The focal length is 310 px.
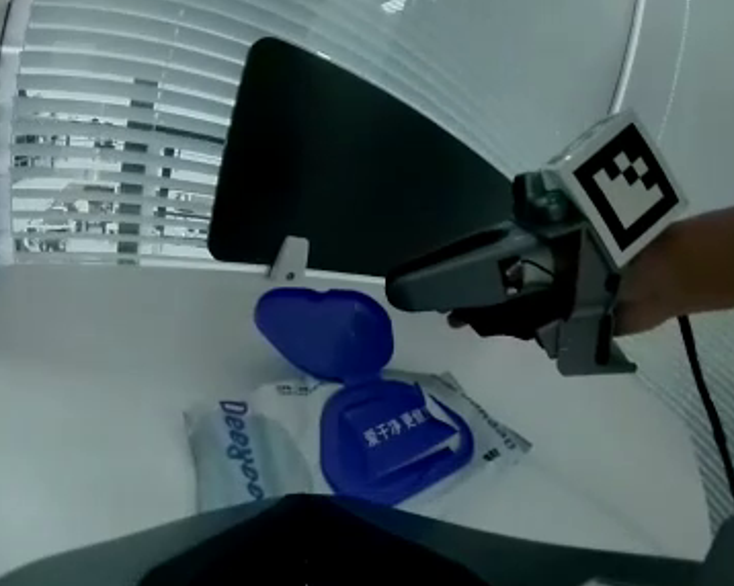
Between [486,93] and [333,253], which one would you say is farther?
[486,93]

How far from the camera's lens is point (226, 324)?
0.24 m

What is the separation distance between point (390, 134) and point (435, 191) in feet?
0.42

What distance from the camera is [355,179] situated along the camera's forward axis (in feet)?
1.25

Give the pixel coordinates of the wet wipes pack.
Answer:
(247,470)

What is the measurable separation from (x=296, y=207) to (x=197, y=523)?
33.3 centimetres

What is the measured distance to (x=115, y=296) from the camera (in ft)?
0.71

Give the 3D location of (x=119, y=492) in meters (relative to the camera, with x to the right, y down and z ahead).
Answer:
(-0.102, 0.082, 0.086)

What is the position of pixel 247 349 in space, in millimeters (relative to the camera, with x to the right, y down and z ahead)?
(-91, 42, 220)

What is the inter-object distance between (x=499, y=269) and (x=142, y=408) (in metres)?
0.21

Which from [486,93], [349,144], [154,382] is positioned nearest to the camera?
[154,382]

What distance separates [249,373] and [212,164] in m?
0.23

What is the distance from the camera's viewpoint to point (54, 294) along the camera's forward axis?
182 millimetres

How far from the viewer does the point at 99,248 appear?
0.25 m

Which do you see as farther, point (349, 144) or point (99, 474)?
point (349, 144)

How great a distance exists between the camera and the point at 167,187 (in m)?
0.28

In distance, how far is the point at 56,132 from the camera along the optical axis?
19.3 centimetres

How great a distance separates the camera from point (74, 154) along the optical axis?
212mm
